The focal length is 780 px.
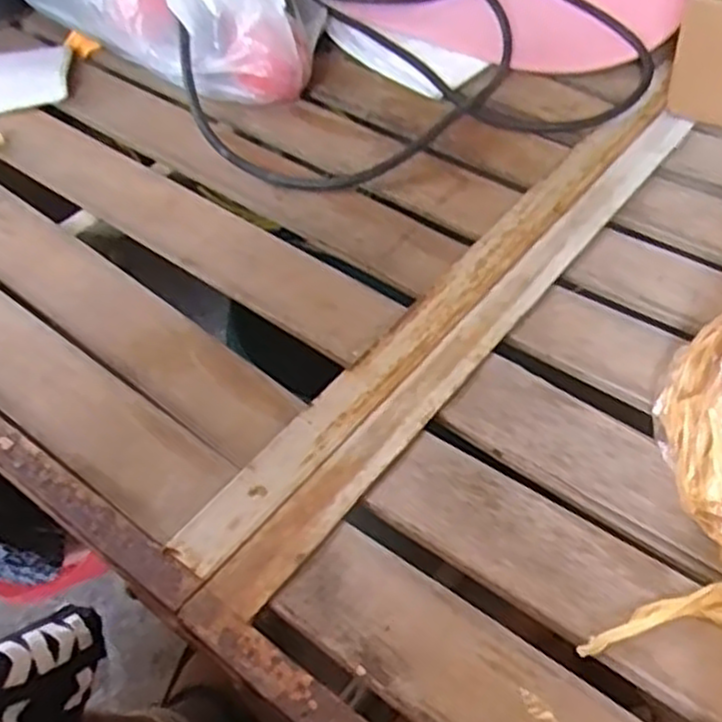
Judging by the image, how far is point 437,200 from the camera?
0.605 metres

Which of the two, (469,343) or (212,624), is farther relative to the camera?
(469,343)

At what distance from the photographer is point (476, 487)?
430mm

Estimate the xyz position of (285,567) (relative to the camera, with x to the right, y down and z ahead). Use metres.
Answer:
(-0.039, 0.108, 0.418)

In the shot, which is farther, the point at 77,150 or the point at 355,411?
the point at 77,150

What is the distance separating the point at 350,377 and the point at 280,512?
3.90 inches

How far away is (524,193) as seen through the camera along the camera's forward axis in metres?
0.600

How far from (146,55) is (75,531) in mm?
437

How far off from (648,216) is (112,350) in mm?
397

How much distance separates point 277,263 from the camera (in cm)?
56.9

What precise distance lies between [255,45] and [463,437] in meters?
0.389

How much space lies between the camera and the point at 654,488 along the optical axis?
41.5cm

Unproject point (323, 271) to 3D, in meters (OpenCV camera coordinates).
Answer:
(-0.026, -0.064, 0.562)

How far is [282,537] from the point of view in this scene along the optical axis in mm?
430

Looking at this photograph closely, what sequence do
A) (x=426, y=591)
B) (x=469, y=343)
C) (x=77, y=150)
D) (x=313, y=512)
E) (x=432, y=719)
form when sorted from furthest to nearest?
(x=77, y=150)
(x=469, y=343)
(x=313, y=512)
(x=426, y=591)
(x=432, y=719)

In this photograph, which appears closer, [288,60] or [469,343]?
[469,343]

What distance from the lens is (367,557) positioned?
41.2 centimetres

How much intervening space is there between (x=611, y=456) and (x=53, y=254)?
1.443 feet

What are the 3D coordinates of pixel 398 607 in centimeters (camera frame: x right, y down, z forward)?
(1.9, 12.3, 39.4)

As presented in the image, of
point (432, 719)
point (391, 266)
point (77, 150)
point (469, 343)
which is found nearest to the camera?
point (432, 719)

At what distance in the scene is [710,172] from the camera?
598 mm

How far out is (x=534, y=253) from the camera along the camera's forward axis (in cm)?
55.2

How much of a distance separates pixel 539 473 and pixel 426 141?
321mm
